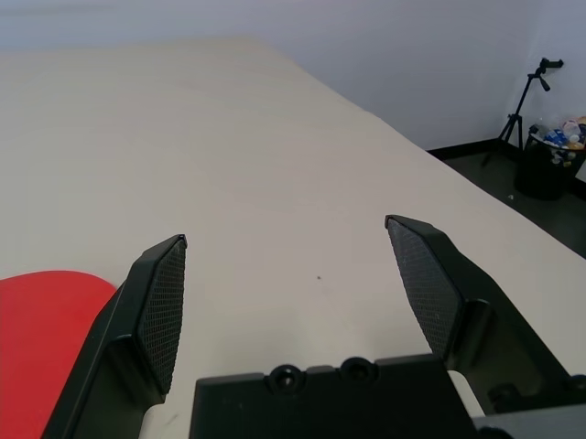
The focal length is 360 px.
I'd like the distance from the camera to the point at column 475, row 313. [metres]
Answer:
0.085 m or so.
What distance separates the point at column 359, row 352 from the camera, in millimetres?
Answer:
That's 203 mm.
